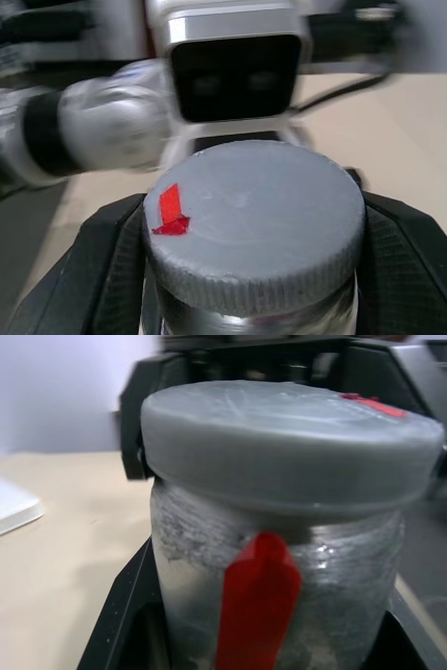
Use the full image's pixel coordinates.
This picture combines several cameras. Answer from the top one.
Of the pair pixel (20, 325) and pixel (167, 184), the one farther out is pixel (167, 184).
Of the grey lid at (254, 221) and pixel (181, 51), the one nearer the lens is the grey lid at (254, 221).
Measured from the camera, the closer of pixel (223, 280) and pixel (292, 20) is pixel (223, 280).
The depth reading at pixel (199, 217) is 8.4cm.
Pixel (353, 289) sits 8.6cm from the camera.
